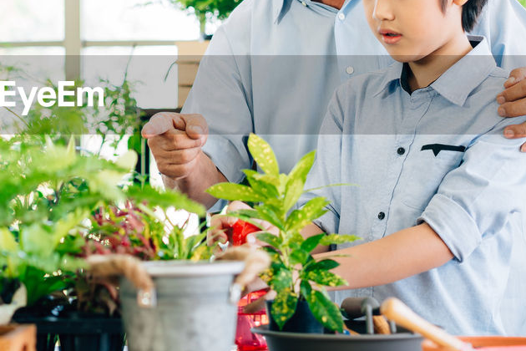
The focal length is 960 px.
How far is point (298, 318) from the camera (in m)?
1.246
